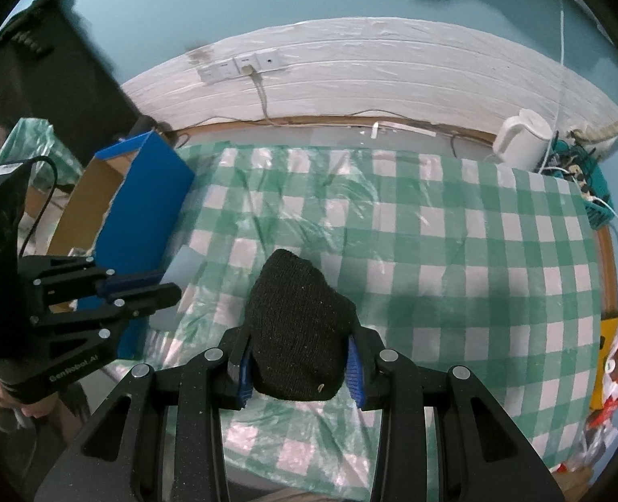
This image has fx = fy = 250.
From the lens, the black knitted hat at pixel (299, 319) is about 8.3cm away.
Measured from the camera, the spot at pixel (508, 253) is 22.8cm away.
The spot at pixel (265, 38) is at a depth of 55.2cm.
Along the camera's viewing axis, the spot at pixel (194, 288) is 27.4cm out.
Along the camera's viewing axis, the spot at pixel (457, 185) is 26.0cm out.
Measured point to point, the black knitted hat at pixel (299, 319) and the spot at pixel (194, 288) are 23.4cm apart.
